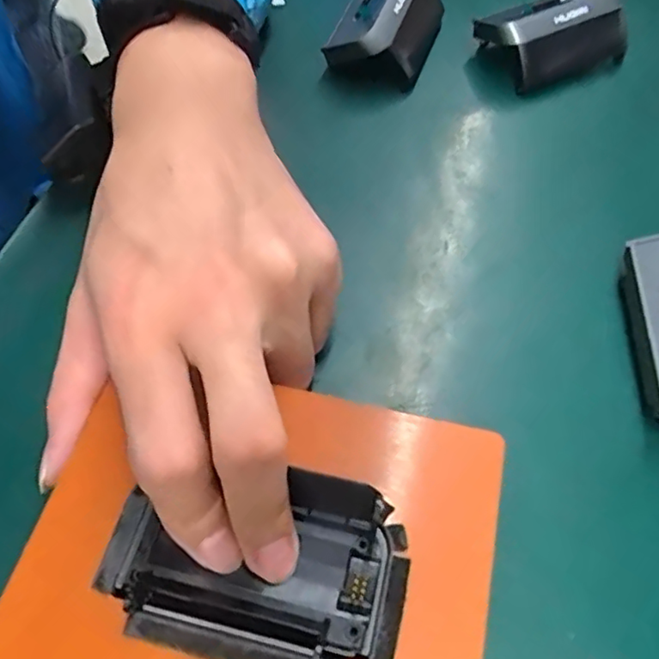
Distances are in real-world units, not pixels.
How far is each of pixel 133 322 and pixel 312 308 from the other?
5.7 cm

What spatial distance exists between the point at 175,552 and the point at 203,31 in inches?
7.51

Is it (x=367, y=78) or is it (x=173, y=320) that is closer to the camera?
(x=173, y=320)

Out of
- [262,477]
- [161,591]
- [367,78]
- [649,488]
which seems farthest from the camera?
[367,78]

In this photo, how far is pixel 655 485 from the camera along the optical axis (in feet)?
0.654

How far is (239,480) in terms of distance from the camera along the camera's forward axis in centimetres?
15.6

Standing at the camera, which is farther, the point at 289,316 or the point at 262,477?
the point at 289,316

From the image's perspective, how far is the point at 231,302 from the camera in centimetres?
17.3

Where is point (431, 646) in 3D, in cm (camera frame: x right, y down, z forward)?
(2.8, 8.7, 16.3)

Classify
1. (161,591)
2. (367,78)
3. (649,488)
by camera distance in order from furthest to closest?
1. (367,78)
2. (649,488)
3. (161,591)

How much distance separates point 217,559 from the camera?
178mm

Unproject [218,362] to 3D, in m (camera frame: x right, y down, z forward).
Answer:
(-0.030, 0.009, 0.162)

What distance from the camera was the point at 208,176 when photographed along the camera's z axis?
19.6cm

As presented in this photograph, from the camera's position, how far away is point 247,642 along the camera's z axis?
0.560 ft

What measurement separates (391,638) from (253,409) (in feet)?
0.256

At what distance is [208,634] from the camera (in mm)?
172

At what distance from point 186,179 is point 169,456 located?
9.2cm

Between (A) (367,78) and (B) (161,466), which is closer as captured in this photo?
(B) (161,466)

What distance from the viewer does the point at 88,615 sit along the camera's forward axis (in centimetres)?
17.6

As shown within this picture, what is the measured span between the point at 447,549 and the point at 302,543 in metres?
0.044

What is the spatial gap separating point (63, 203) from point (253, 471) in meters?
0.163

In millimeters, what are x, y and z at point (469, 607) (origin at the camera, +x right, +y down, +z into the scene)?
(40, 78, 165)

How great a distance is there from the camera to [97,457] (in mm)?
194
